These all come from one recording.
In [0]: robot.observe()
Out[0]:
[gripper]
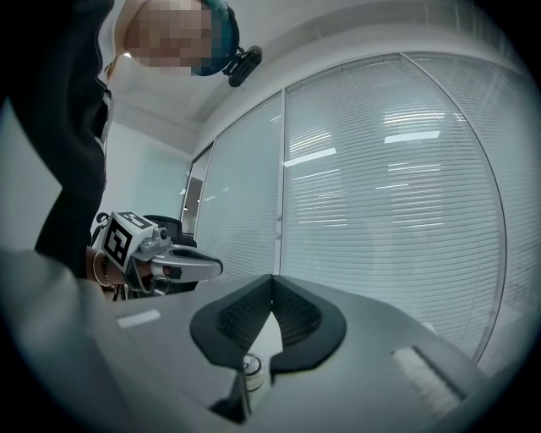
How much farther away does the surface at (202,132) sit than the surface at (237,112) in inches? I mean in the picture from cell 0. 33
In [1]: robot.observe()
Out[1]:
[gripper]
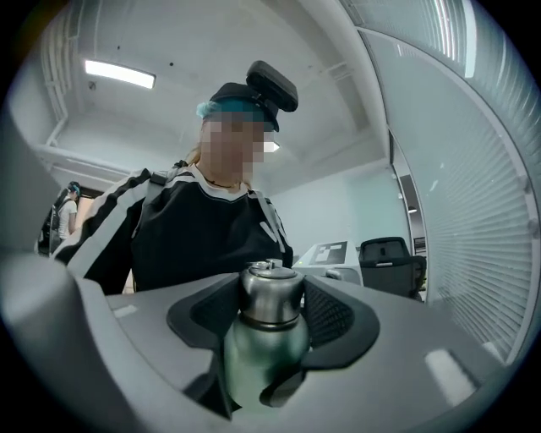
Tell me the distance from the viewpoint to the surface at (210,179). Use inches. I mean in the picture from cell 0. 53
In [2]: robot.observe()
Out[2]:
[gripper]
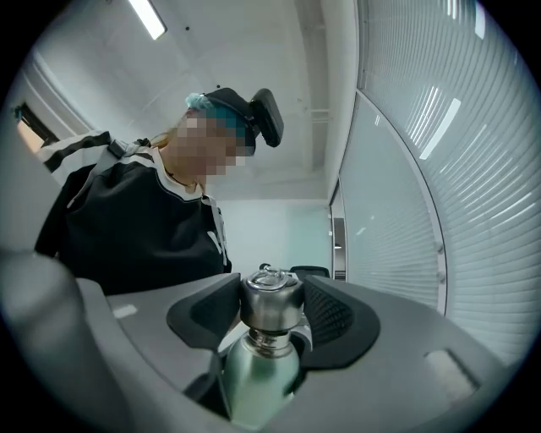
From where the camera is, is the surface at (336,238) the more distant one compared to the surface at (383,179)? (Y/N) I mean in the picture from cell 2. Y
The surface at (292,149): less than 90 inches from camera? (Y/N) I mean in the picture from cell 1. N
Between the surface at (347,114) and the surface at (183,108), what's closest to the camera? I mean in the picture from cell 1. surface at (183,108)
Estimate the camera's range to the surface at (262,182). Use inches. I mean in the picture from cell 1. 159
